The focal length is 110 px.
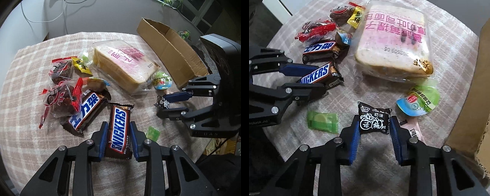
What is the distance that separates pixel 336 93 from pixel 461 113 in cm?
16.2

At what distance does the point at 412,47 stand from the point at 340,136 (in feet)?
0.35

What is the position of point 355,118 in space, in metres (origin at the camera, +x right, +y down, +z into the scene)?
(-0.014, 0.021, 0.112)

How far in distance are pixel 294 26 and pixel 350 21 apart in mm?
179

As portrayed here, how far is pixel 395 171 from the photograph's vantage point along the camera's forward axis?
0.11m

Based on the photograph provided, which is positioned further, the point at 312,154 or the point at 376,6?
the point at 376,6

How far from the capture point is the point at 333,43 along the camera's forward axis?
0.14 m

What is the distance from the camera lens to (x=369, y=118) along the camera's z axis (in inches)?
4.32

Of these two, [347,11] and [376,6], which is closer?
[376,6]

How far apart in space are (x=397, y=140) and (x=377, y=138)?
4.4 centimetres

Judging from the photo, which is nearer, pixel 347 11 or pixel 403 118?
pixel 403 118

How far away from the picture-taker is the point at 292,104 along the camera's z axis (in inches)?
5.90

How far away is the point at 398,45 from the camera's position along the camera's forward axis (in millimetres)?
103

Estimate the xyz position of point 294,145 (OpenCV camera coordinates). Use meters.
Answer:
(-0.116, 0.075, 0.136)

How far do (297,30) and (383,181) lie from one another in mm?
326

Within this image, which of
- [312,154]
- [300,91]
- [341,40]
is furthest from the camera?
[341,40]

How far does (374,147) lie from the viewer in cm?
12.1

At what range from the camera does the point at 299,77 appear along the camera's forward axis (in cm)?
15.7

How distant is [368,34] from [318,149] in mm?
120

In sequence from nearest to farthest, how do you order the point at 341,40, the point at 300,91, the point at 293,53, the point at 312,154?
the point at 312,154, the point at 300,91, the point at 341,40, the point at 293,53

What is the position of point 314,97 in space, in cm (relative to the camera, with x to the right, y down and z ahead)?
(-6.9, 0.1, 13.1)

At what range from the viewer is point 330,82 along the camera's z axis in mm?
134

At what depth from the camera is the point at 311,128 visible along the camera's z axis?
137 mm
